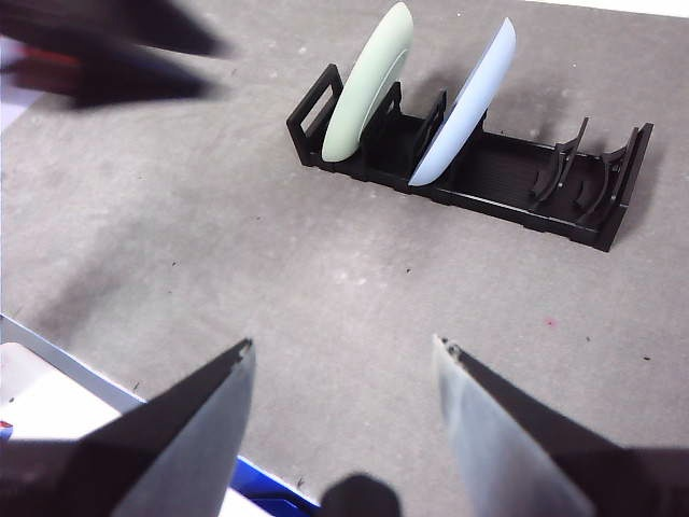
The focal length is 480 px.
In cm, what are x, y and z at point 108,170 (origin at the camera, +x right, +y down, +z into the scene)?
(-36.9, -13.0, 73.4)

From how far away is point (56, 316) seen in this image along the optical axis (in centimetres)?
60.8

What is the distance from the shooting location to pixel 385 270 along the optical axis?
561 mm

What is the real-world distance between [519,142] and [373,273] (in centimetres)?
24.5

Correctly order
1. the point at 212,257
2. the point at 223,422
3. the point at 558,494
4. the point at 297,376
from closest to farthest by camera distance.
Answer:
the point at 558,494, the point at 223,422, the point at 297,376, the point at 212,257

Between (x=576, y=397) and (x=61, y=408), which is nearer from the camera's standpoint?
(x=576, y=397)

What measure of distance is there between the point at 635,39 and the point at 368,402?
62.1cm

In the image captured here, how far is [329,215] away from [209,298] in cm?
17.9

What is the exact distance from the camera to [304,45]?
2.662 feet

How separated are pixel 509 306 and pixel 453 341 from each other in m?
0.07

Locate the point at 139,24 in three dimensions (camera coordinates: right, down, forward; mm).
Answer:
(-128, -140, 292)

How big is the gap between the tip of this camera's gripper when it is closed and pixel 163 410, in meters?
0.06

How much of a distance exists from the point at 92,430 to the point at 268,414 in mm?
196

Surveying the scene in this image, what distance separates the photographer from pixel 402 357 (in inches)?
19.85

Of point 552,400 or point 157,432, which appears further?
point 552,400

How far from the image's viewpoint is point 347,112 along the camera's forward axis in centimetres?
50.9

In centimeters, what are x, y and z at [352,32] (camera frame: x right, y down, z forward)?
(-0.1, -37.1, 80.6)

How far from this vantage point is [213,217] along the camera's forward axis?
2.130ft

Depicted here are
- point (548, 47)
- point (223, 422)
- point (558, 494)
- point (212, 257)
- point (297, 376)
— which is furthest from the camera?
point (548, 47)

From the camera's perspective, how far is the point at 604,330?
0.48m

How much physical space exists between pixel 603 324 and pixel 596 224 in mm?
106

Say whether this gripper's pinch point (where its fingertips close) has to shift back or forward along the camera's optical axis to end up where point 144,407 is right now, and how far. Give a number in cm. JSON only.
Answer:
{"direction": "back", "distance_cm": 4.4}

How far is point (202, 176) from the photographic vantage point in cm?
69.4

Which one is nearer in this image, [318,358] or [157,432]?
[157,432]

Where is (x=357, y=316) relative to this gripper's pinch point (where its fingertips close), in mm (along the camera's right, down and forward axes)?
(5, 40, 403)

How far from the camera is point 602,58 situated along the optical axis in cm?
67.4

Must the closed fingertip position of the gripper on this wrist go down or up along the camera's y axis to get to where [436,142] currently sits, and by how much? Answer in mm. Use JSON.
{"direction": "up", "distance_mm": 139}
